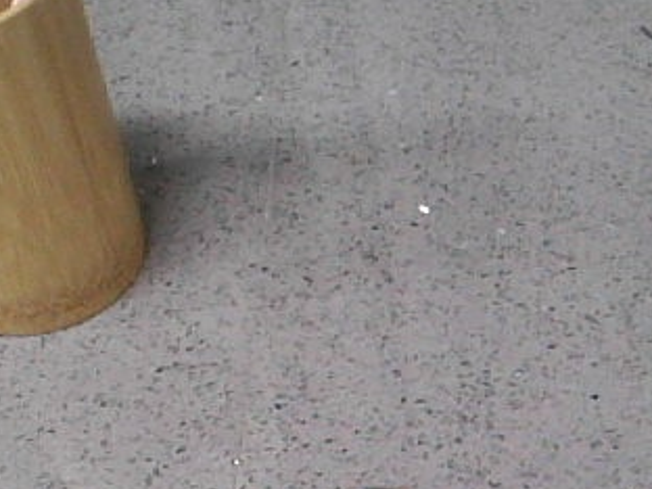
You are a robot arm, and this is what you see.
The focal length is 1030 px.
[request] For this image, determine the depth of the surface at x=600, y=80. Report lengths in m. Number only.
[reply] 0.46
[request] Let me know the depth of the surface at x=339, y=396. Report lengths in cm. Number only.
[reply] 35
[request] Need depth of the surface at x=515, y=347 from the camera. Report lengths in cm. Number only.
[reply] 36
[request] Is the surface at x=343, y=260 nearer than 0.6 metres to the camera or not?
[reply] yes
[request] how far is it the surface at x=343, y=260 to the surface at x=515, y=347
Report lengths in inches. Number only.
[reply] 3
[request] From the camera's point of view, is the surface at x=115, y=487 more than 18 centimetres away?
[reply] yes
